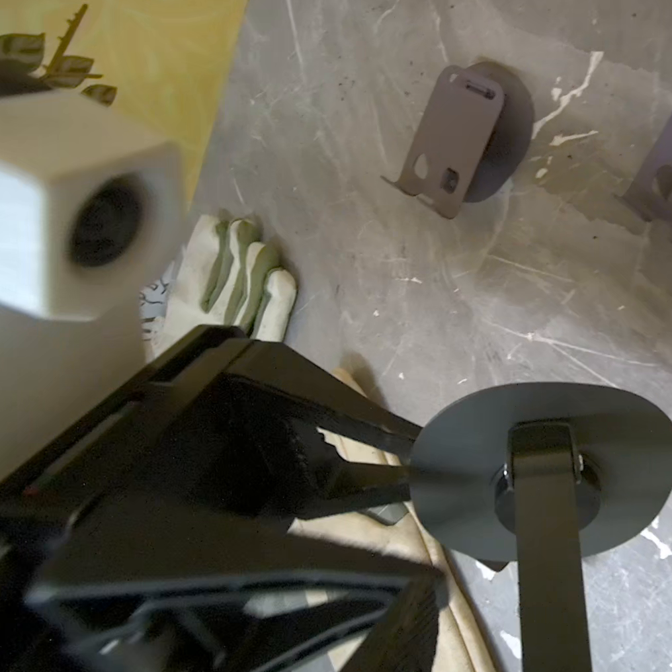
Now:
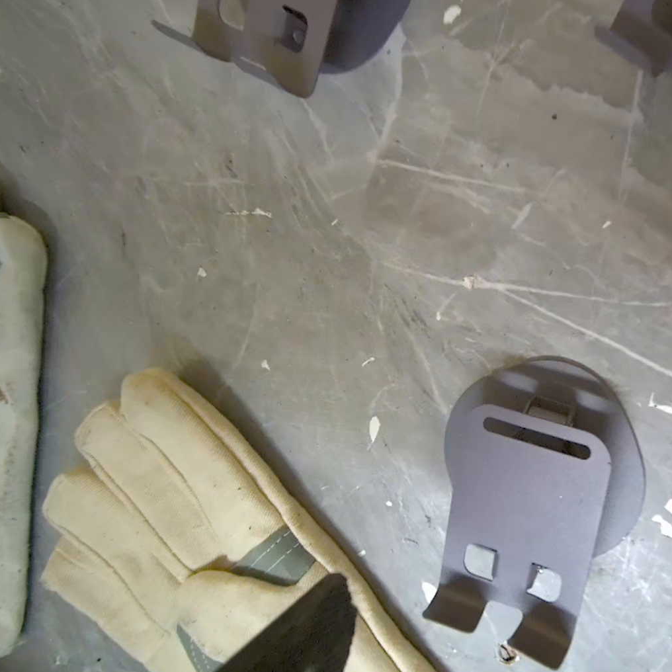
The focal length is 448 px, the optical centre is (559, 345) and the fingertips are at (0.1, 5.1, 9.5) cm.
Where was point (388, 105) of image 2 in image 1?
[497, 222]
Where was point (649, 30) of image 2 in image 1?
[648, 194]
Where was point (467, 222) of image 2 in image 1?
[534, 298]
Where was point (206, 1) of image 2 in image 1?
[408, 163]
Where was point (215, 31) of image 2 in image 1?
[409, 180]
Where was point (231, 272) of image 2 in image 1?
[392, 315]
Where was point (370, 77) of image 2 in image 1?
[489, 205]
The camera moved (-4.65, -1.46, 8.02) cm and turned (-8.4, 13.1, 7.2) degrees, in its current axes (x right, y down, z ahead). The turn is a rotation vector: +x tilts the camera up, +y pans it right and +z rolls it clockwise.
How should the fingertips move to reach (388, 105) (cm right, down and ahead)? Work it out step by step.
In image 1: (497, 222)
Lens distortion: small
Without the rotation = (497, 222) rotated by (8.4, -13.1, -7.2) degrees = (359, 154)
Parallax in y = 154 - 105 = 49 px
Pixels from centre = 154 - 345 = -191 px
Depth = (focal length · move down - pixels from centre · move ahead) / parallax = (448 · (-1.46) - (-191) · 8.02) / 49 = (-654.08 - (-1531.82)) / 49 = 877.74 / 49 = 17.9 cm
Right of the camera ≈ -6.9 cm
Down from the camera ≈ -9.0 cm
Offset = (right, down, depth) - fingertips = (-6.9, -9.0, 17.9) - (0.1, 5.1, 9.5) = (-7.0, -14.1, 8.4) cm
If I closed now, would that point be between the fingertips? no
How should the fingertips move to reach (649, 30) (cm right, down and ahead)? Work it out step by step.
In image 1: (648, 194)
Lens distortion: small
Without the rotation = (648, 194) rotated by (8.4, -13.1, -7.2) degrees = (522, 115)
Parallax in x = 522 - 649 = -127 px
Pixels from centre = 522 - 559 = -37 px
Depth = (focal length · move right - pixels from centre · move ahead) / parallax = (448 · (-4.65) - (-37) · 8.02) / (-127) = (-2083.2 - (-296.74)) / (-127) = -1786.46 / (-127) = 14.1 cm
Right of the camera ≈ 2.8 cm
Down from the camera ≈ -9.3 cm
Offset = (right, down, depth) - fingertips = (2.8, -9.3, 14.1) - (0.1, 5.1, 9.5) = (2.7, -14.4, 4.6) cm
If I closed now, would that point be between the fingertips? no
